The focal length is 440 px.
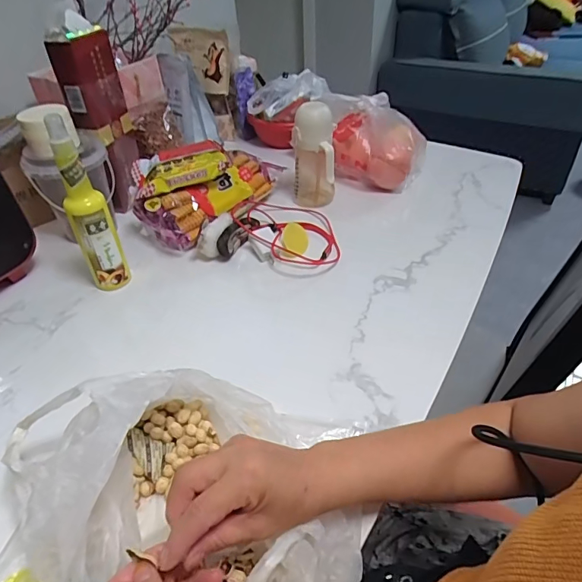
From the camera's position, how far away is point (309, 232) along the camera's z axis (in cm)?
74.0

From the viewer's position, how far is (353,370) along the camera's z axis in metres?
0.511

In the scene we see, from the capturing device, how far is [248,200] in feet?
2.559

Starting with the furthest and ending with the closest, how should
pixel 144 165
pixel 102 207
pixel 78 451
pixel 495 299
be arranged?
pixel 495 299
pixel 144 165
pixel 102 207
pixel 78 451

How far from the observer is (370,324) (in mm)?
566

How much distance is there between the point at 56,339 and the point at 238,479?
403mm

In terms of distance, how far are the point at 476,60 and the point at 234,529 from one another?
7.744 ft

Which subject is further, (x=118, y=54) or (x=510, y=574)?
(x=118, y=54)

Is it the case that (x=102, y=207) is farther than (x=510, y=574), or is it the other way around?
(x=102, y=207)

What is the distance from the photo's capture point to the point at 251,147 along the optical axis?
1.039 metres

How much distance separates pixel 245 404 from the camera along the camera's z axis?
0.434 meters

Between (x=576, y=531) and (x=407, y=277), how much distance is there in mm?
439

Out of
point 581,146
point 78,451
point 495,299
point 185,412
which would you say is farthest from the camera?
point 581,146

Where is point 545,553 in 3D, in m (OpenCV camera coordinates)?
(0.133, 0.137, 0.227)

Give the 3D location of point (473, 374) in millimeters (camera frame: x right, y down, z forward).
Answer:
(356, 162, 849)

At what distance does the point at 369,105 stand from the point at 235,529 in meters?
0.758

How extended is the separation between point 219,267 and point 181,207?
0.387 feet

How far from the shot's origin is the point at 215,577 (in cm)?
29.9

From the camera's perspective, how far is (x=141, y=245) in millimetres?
722

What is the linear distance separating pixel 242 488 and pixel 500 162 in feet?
2.779

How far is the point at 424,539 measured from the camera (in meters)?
0.476

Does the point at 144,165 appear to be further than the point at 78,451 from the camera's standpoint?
Yes

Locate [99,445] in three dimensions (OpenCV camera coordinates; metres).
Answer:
(-0.143, 0.116, 0.326)
